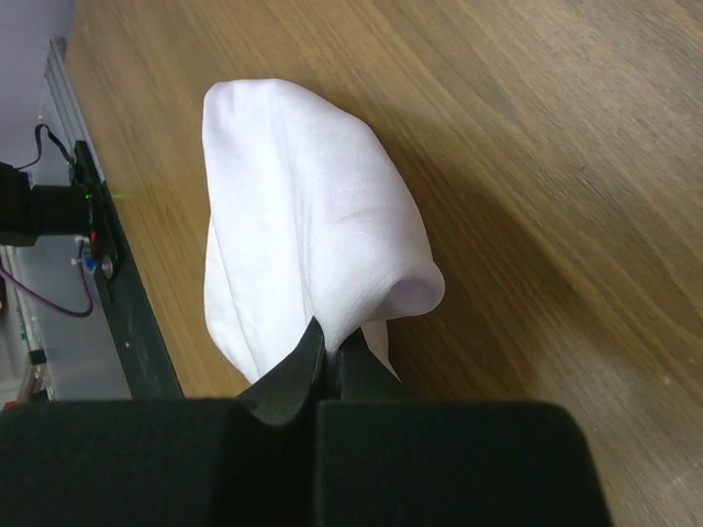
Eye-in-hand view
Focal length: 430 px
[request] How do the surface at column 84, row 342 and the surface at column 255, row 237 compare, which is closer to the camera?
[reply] the surface at column 255, row 237
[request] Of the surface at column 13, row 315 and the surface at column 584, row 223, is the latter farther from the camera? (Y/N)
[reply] N
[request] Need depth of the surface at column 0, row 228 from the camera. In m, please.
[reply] 0.455 m
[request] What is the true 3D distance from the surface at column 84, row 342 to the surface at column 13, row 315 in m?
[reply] 0.446 m
